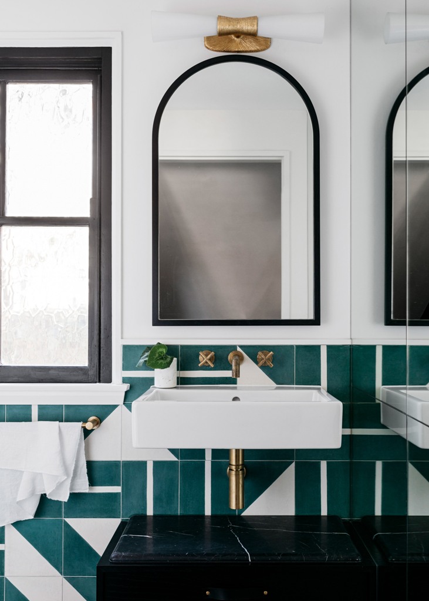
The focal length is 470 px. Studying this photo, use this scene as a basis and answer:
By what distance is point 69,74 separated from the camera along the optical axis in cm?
180

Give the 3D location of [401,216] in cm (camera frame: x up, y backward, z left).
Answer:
(22, -121, -48)

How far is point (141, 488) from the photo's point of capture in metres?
1.69

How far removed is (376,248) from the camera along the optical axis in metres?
1.45

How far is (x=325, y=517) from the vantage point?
5.48ft

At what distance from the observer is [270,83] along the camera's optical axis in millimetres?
1712

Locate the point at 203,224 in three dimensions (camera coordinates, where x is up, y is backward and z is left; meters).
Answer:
(0.28, -1.70, 0.04)

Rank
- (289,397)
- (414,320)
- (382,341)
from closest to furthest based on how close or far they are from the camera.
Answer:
(414,320), (382,341), (289,397)

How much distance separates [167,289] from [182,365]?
0.93 feet

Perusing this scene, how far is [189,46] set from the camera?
5.65 ft

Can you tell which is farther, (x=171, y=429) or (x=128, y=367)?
(x=128, y=367)

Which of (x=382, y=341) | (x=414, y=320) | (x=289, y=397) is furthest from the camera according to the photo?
(x=289, y=397)

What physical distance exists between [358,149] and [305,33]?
17.8 inches

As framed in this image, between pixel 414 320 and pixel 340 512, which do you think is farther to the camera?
pixel 340 512

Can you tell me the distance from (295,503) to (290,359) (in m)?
0.52

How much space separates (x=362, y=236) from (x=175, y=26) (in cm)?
98

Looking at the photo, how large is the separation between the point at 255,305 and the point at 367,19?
1004 mm

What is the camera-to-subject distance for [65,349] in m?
1.78

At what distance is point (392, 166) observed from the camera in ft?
4.21

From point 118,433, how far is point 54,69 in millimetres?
1392

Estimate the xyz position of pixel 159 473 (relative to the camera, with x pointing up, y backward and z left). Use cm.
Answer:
(-63, -169, 20)

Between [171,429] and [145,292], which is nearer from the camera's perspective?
[171,429]

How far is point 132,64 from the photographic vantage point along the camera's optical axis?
5.65ft
